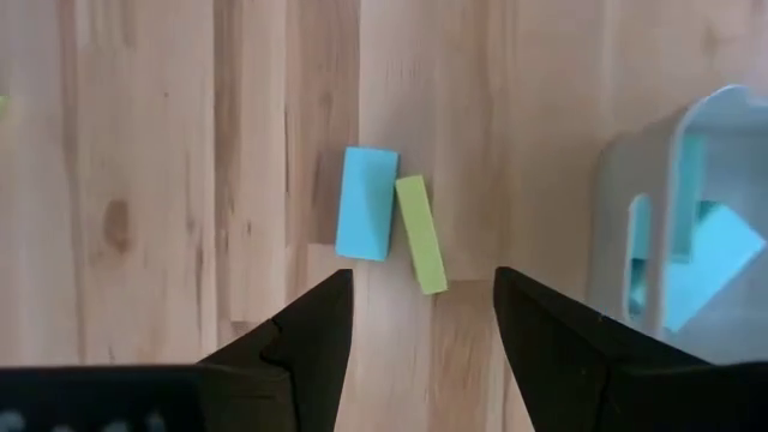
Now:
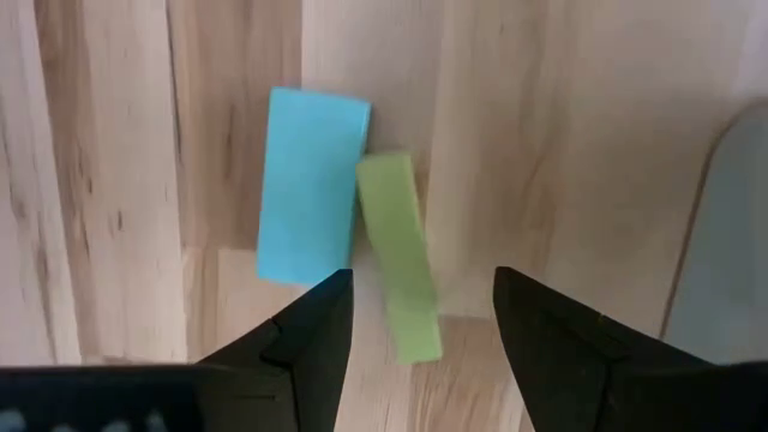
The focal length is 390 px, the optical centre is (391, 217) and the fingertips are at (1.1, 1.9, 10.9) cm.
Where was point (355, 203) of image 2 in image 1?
[393, 207]
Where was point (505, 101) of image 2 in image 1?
[474, 145]
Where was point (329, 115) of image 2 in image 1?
[377, 159]
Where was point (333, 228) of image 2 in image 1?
[378, 226]
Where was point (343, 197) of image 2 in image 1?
[385, 207]
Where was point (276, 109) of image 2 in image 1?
[348, 159]
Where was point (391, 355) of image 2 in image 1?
[418, 291]
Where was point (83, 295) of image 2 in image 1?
[222, 277]
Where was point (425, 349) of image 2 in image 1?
[437, 286]
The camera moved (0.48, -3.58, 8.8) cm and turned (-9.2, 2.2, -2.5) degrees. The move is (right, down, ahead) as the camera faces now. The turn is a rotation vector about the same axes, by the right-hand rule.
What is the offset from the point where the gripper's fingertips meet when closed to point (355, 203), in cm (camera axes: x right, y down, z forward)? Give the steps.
In image 1: (393, 207)
Lens distortion: small
With the camera's turn undone = (393, 207) rotated by (9.2, -2.2, 2.5) degrees = (380, 143)
Shift in y = 143 − 203 = -60 px
Pixels from centre = 143 − 217 = -74 px
Depth = (focal length × move down − pixels from centre × move ahead) / shift = (390 × (-3.58) − (-74) × 8.8) / (-60) = (-1396.2 − (-651.2)) / (-60) = -745 / (-60) = 12.4 cm
Right of the camera = (x − centre x) × depth / focal length = (355 − 391) × 12.4 / 390 = -1.1 cm
Down from the camera = (y − centre y) × depth / focal length = (203 − 217) × 12.4 / 390 = -0.4 cm
From the fingertips = (right, down, depth) − fingertips = (-1.1, -0.4, 12.4) − (1.1, 1.9, 10.9) = (-2.2, -2.3, 1.5) cm
Is that point where the fingertips would close? no
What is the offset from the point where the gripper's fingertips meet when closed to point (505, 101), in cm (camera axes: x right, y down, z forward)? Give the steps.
In image 1: (474, 145)
Lens distortion: small
With the camera's turn undone = (474, 145) rotated by (9.2, -2.2, 2.5) degrees = (466, 82)
Shift in x = 466 − 505 = -39 px
Pixels from centre = 466 − 391 = 75 px
Depth = (focal length × move right − pixels from centre × move ahead) / shift = (390 × 0.48 − 75 × 8.8) / (-39) = (187.2 − 660) / (-39) = -472.8 / (-39) = 12.1 cm
Right of the camera = (x − centre x) × depth / focal length = (505 − 391) × 12.1 / 390 = 3.5 cm
Down from the camera = (y − centre y) × depth / focal length = (101 − 217) × 12.1 / 390 = -3.6 cm
From the fingertips = (right, down, depth) − fingertips = (3.5, -3.6, 12.1) − (1.1, 1.9, 10.9) = (2.4, -5.5, 1.2) cm
Is that point where the fingertips would close? no
